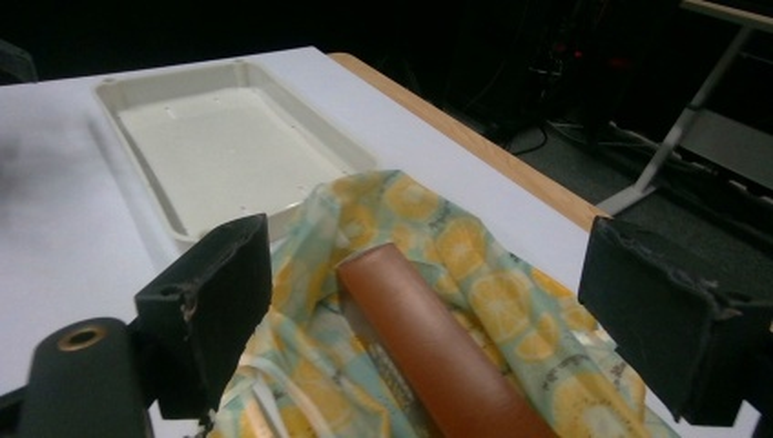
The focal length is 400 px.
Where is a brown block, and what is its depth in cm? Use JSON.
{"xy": [429, 347], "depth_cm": 23.7}
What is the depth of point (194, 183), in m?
0.408
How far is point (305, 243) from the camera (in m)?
0.256
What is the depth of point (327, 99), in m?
0.579
